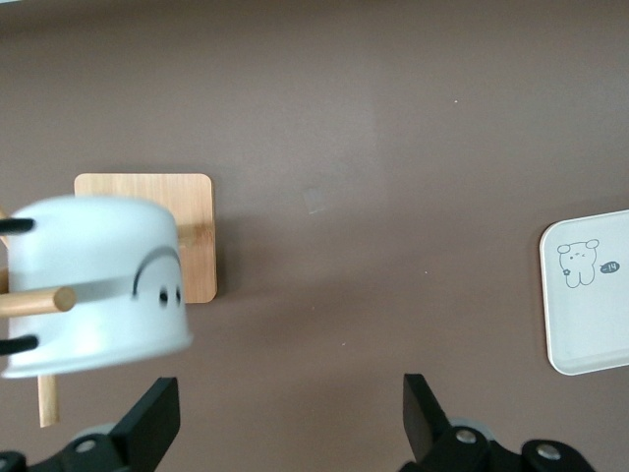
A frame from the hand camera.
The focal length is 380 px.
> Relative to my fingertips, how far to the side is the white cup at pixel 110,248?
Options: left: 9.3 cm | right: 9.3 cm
left: 9.3 cm
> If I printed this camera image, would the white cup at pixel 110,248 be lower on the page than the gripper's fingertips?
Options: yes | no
no
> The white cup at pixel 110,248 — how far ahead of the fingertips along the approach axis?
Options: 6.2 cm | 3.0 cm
3.0 cm
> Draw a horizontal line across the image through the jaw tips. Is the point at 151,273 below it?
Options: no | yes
no
